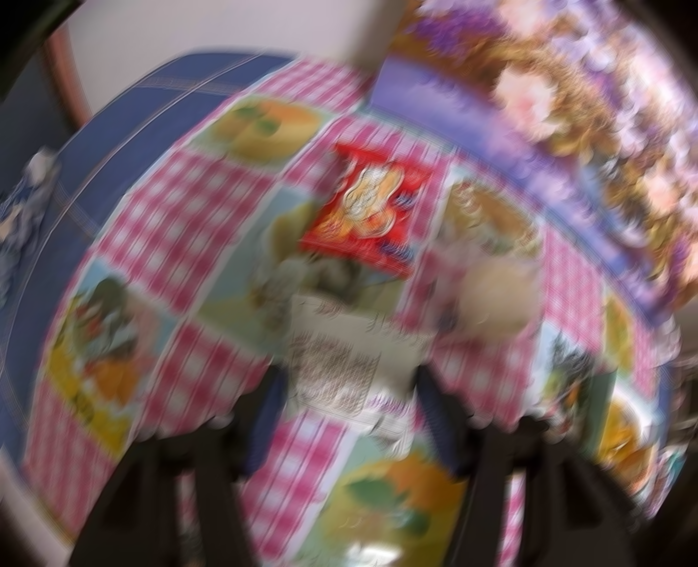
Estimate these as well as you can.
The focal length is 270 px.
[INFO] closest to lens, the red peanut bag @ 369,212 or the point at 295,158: red peanut bag @ 369,212
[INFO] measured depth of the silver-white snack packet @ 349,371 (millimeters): 112
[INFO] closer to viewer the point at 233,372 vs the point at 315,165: point at 233,372
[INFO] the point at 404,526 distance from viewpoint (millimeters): 127
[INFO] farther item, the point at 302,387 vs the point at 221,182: point at 221,182
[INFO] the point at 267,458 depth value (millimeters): 133
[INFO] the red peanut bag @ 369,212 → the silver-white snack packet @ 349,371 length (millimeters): 92
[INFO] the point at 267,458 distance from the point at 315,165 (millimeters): 218
